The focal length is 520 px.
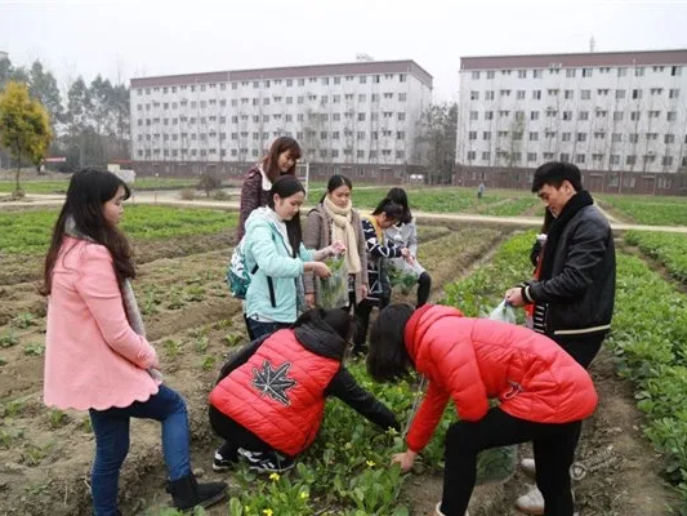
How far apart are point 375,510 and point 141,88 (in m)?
84.5

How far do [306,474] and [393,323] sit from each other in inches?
49.3

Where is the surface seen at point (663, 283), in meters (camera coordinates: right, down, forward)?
(4.92, 0.39, 8.02)

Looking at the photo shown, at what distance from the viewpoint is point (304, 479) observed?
309 centimetres

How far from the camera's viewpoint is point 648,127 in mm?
55989

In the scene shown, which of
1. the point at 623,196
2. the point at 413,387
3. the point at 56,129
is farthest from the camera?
the point at 56,129

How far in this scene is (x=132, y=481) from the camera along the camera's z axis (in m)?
3.42

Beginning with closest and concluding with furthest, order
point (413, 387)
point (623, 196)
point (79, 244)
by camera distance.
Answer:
point (79, 244), point (413, 387), point (623, 196)

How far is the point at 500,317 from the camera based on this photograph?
11.0ft

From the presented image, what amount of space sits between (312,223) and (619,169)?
198 feet

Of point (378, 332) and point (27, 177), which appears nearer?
point (378, 332)

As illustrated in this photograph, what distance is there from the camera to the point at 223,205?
2398 cm

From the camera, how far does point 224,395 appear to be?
3.11 m

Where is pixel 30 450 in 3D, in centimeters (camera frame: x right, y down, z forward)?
(-212, 130, 350)

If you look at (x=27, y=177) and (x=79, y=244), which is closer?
(x=79, y=244)

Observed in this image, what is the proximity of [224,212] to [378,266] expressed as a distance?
51.9 feet

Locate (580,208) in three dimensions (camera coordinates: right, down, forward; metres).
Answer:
(1.41, -0.29, 3.09)

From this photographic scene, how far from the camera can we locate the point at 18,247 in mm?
11081

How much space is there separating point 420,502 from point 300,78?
6861 centimetres

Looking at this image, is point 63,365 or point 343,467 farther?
point 343,467

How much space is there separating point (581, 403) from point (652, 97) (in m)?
64.0

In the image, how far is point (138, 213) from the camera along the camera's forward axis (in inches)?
691

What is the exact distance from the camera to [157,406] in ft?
8.93
